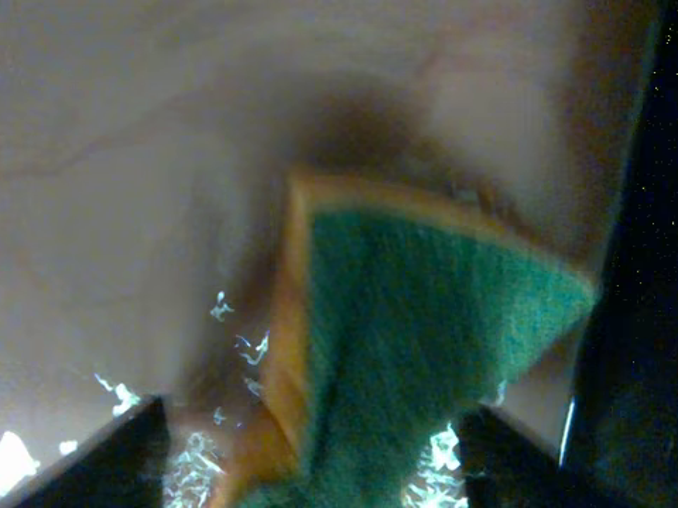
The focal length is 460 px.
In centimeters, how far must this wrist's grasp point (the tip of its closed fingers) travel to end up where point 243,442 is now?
1.7

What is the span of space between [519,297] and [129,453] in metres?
0.076

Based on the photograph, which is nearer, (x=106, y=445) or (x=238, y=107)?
(x=106, y=445)

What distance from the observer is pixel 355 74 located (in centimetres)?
8.9

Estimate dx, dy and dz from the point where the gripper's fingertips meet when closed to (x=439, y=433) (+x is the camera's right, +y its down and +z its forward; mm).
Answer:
(26, 4, 1)

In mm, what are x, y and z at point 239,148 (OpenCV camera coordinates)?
(-20, -21, 91)

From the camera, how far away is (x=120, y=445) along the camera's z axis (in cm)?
7.1

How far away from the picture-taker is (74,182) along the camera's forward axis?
89mm

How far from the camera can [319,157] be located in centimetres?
9.3

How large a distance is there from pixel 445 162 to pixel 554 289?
1.32 inches

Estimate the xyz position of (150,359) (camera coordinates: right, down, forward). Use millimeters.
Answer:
(-42, 23, 100)

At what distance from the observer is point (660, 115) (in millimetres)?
92

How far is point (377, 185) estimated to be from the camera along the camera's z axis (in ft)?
0.299

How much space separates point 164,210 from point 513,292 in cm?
7.2

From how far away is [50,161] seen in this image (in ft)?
0.289

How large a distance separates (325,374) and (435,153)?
50 mm

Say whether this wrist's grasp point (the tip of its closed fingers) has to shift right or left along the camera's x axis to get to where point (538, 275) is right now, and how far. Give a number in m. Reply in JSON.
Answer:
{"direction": "right", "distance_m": 0.045}

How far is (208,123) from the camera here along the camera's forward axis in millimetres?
89

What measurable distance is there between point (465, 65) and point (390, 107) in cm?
1.7

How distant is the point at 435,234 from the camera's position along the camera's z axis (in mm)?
88

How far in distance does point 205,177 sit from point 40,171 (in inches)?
1.29

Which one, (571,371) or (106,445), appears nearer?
(106,445)

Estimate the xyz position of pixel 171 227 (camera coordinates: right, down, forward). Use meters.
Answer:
(-0.035, -0.005, 0.093)
